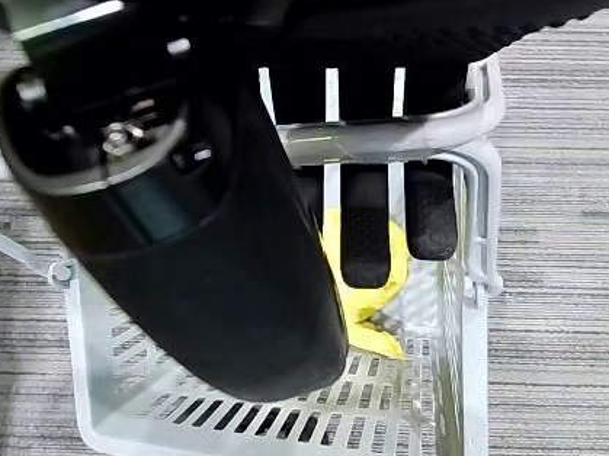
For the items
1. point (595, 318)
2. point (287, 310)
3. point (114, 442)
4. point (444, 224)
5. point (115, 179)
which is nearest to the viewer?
point (115, 179)

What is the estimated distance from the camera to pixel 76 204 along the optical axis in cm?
5.4

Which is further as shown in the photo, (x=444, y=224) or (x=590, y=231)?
(x=590, y=231)

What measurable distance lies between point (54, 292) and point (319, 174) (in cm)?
64.5

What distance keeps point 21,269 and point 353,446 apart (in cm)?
56.1

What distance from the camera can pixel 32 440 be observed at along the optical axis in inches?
23.83

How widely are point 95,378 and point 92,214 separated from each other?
1.092 feet

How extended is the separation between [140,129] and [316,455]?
31.9 cm

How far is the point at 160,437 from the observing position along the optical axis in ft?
1.096

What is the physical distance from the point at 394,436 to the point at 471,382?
10.7 centimetres

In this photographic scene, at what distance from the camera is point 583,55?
666 mm

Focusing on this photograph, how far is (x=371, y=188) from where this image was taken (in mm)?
122

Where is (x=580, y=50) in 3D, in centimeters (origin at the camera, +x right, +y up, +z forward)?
(45.2, 29.1, 66.9)

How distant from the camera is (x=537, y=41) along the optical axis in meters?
0.680

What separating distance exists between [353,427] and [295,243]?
31.6 centimetres

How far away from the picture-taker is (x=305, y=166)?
0.116m

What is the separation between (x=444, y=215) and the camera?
0.397 feet

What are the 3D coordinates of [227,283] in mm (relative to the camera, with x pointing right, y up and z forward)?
(-11, -8, 65)

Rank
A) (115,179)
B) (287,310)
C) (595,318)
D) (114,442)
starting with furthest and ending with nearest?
1. (595,318)
2. (114,442)
3. (287,310)
4. (115,179)

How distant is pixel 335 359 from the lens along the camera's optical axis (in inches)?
3.69

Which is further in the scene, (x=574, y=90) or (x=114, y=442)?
(x=574, y=90)

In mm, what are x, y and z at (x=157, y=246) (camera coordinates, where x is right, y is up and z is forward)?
(-18, -2, 57)

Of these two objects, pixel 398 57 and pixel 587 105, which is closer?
pixel 398 57
